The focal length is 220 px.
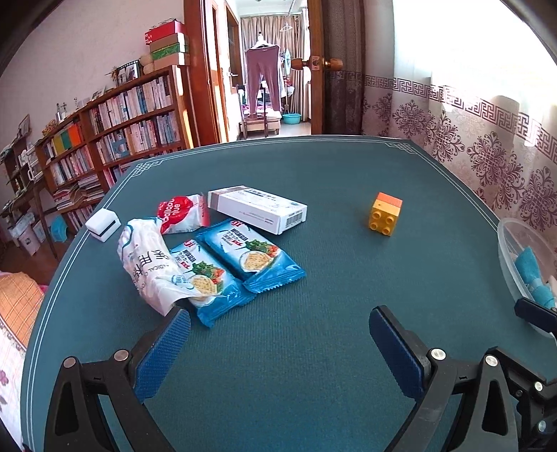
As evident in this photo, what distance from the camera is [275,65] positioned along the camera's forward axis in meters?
2.080

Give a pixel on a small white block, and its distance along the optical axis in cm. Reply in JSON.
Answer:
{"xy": [103, 226], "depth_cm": 25.4}

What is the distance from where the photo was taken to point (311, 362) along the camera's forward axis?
140 millimetres

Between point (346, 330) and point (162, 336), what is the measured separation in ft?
0.455

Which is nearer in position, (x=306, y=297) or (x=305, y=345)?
(x=305, y=345)

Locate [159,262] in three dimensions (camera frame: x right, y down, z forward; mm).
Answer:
(-91, 26, 149)

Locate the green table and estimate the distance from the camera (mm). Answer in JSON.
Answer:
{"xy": [315, 279], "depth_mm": 200}

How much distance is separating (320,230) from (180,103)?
4.192ft

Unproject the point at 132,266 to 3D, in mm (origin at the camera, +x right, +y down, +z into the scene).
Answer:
(-122, 31, 151)

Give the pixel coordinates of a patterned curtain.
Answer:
(493, 154)

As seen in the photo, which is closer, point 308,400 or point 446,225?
point 308,400

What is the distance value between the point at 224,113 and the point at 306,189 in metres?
2.393

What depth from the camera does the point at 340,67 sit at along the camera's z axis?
0.604 meters

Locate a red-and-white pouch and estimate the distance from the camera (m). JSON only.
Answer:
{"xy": [182, 213], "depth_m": 0.250}

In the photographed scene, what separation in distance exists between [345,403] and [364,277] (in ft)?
0.389

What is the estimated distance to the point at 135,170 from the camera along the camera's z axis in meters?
0.453

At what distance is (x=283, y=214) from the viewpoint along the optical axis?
21.8 cm

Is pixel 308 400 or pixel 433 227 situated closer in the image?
pixel 308 400

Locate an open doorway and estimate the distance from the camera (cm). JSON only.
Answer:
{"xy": [265, 83], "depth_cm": 241.1}

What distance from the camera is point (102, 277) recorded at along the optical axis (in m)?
0.208

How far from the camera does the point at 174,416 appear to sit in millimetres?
103

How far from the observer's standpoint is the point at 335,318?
16.8 cm

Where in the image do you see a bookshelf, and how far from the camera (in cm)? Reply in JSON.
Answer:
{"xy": [112, 137], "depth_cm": 113.6}
